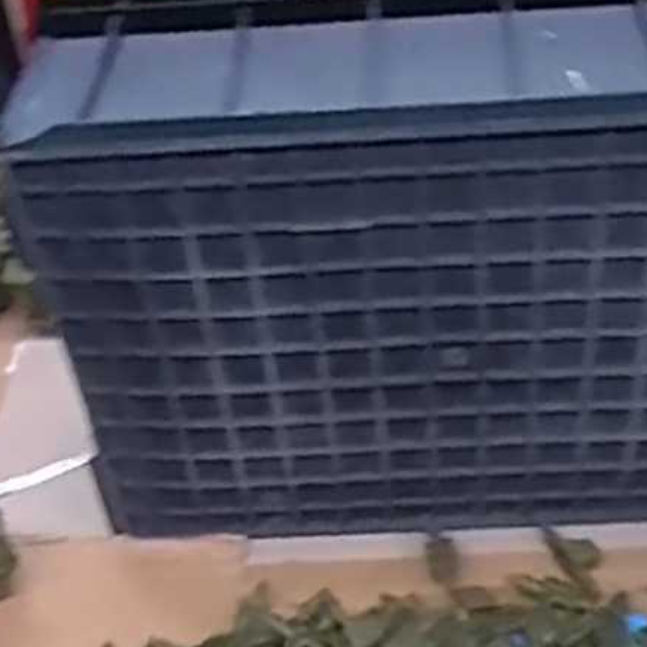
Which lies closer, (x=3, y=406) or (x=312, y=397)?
(x=312, y=397)

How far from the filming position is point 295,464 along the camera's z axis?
0.759 meters

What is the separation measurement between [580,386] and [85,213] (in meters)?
0.320

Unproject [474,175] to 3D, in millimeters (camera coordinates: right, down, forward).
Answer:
(81, -79, 601)

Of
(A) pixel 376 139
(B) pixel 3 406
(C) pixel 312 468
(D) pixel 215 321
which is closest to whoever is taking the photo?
(A) pixel 376 139

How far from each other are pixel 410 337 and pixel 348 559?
0.202m

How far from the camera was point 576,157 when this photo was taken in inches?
23.29

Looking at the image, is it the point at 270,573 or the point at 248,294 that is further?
the point at 270,573

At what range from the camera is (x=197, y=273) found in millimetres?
659

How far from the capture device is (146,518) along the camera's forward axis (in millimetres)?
815

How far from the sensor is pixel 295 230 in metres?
0.632

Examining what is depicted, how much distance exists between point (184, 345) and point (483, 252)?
194mm

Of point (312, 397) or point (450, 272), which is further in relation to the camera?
point (312, 397)

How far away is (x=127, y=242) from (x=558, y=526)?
0.362 m

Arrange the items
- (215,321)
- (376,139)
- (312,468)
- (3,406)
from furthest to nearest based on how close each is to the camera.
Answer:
1. (3,406)
2. (312,468)
3. (215,321)
4. (376,139)

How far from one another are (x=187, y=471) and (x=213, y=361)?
0.105 m

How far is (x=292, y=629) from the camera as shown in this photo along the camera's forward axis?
0.696 m

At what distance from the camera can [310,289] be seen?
0.661m

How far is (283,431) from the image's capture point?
29.21 inches

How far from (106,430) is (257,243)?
0.190 meters

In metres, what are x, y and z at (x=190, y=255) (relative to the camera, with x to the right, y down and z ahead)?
(-0.076, -0.039, 0.654)

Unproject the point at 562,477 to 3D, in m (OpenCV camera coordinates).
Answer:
(0.167, 0.108, 0.775)

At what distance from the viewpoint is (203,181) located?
0.631 metres
